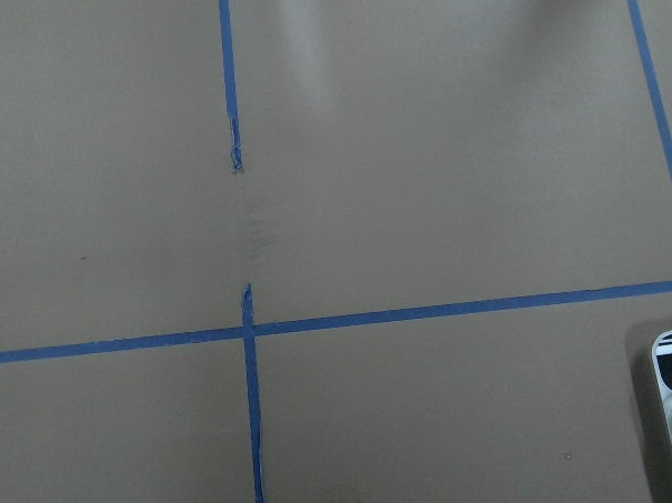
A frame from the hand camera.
What is the depth value of the spot at (322, 239)? A rough figure will do. -> The spot at (322, 239) sits about 46 cm away.
Could you check if the spot at (112, 432) is closer to the camera than 20 cm? Write 1 for yes and 0 for no. -> 0
Please tell me the depth of the spot at (465, 440) as seen from the camera. A rough figure will do. -> It's 43 cm away.
Given 90 cm, is the spot at (102, 307) nearer the camera than that? Write 1 for yes and 0 for no. -> 1
